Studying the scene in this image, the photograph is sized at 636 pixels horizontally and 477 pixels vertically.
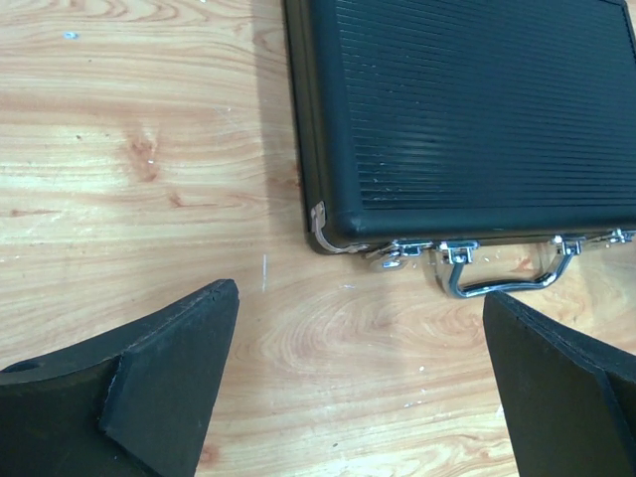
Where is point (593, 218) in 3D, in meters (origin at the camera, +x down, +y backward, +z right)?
(-0.014, -0.281, 0.193)

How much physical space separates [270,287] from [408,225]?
0.093 m

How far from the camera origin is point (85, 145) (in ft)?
0.824

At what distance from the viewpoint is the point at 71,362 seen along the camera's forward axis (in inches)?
3.20

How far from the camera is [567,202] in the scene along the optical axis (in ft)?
0.898

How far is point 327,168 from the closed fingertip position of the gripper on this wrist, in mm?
105

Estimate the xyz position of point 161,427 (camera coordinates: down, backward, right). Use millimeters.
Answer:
(42, -99, -35)

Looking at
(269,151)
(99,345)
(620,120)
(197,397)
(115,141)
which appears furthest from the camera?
(620,120)

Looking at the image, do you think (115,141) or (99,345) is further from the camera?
(115,141)

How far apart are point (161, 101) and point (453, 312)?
237 millimetres

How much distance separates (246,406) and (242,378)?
16mm

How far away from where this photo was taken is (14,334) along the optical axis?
0.222 m

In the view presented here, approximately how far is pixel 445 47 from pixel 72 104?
0.738 feet

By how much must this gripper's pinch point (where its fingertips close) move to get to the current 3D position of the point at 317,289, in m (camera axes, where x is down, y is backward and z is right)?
(0.012, -0.125, -0.014)

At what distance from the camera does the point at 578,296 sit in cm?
34.1

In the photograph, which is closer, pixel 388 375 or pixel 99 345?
pixel 99 345

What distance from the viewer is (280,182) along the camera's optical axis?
28.2 cm

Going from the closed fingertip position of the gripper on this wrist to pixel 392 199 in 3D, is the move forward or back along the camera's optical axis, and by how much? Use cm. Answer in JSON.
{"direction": "forward", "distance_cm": 8.2}

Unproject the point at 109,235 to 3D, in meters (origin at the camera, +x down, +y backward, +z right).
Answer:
(-0.002, -0.245, -0.112)

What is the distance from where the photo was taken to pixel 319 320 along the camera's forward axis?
0.269 m

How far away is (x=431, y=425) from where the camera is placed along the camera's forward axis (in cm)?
27.6

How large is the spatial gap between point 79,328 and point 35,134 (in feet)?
0.350

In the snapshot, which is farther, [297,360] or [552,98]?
[552,98]

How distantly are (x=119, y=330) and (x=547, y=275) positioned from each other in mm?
314

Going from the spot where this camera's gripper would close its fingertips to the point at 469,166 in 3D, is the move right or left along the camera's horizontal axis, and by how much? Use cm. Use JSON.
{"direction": "right", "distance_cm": 7.8}

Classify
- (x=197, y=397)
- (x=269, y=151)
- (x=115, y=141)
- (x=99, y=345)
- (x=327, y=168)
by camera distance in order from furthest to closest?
(x=269, y=151)
(x=115, y=141)
(x=327, y=168)
(x=197, y=397)
(x=99, y=345)

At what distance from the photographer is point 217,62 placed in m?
0.286
